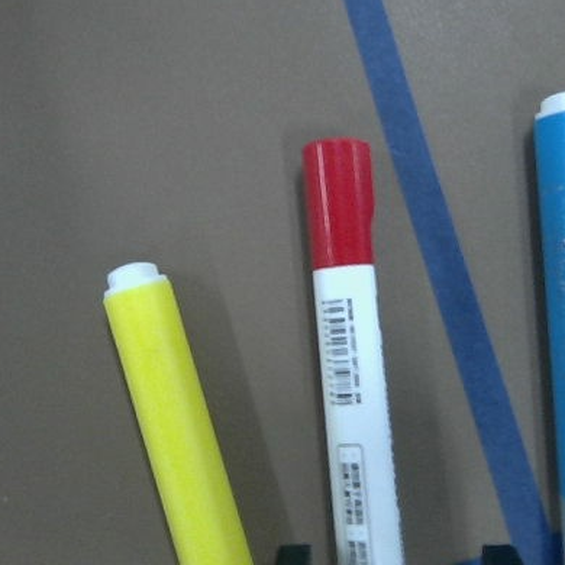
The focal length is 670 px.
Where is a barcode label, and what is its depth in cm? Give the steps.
Location: (339, 344)
Edge pixels: (335, 301), (345, 404)
Span in the image = sqrt((345 - 335)^2 + (404 - 301)^2) = 103 px
True span ≈ 2.4 cm
Distance = focal length * true span / span in the image = 670 * 2.4 / 103 = 15.6 cm
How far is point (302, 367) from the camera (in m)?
0.169
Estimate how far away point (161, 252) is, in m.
0.172
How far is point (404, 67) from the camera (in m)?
0.180
